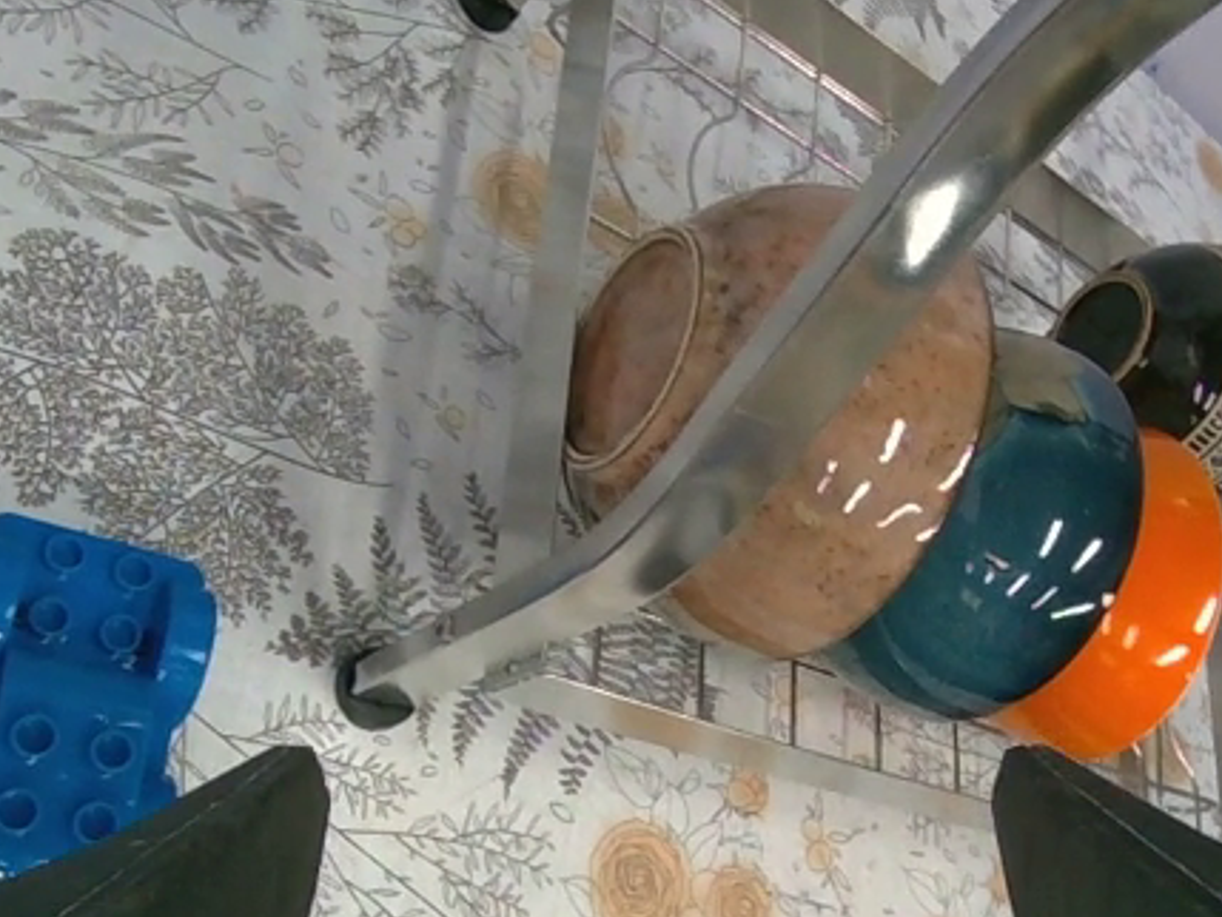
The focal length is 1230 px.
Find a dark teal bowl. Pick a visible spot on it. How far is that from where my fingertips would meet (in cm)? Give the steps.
Where the fingertips would meet: pixel (665, 760), depth ≈ 14.9 cm
Dark teal bowl: pixel (975, 633), depth ≈ 33.4 cm
Ahead = object depth - fingertip depth = 33.4 - 14.9 = 18.5 cm
Right of the fingertips ≈ 8.2 cm
Down from the fingertips ≈ -1.1 cm
Total distance = √(ahead² + right² + down²) = √(18.5² + 8.2² + (-1.1)²) = 20.3 cm
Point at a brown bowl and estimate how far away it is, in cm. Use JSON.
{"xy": [781, 593], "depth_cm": 29.5}
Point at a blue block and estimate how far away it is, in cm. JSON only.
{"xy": [78, 633], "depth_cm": 28.7}
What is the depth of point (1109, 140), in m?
0.726
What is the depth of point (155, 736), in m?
0.280
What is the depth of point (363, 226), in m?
0.387
